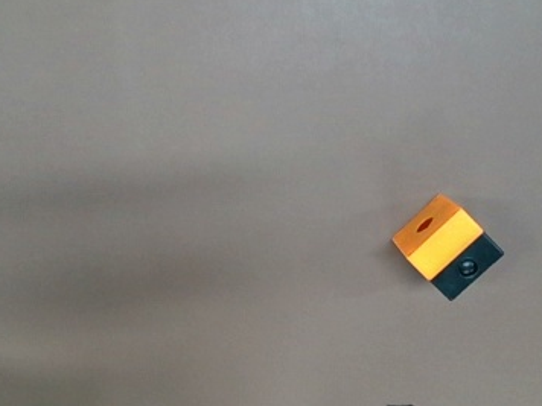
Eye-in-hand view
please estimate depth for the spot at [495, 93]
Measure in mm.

615 millimeters from the camera.

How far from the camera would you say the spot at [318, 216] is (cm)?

Its depth is about 64 centimeters.

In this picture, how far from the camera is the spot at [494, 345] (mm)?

Looks like 676 millimeters.

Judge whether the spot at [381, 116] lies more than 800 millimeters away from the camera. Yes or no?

No

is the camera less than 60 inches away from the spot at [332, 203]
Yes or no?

Yes

